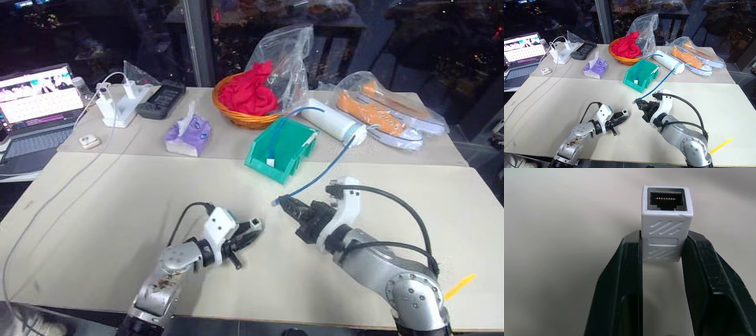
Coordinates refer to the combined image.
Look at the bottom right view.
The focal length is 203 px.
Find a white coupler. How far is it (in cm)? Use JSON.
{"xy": [665, 222], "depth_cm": 8.2}
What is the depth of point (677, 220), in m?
0.081
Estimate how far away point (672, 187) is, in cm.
8.7
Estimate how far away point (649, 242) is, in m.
0.089
